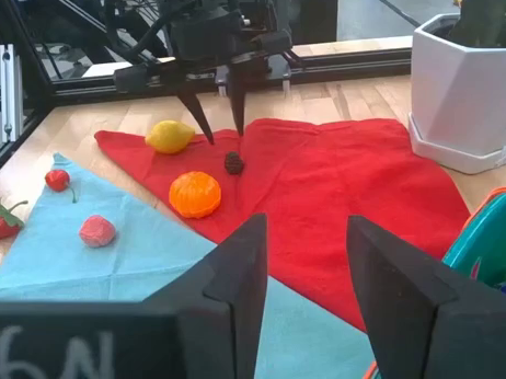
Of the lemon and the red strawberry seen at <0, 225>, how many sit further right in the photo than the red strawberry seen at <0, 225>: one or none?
one
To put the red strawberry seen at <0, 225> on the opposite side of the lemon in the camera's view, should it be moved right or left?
right
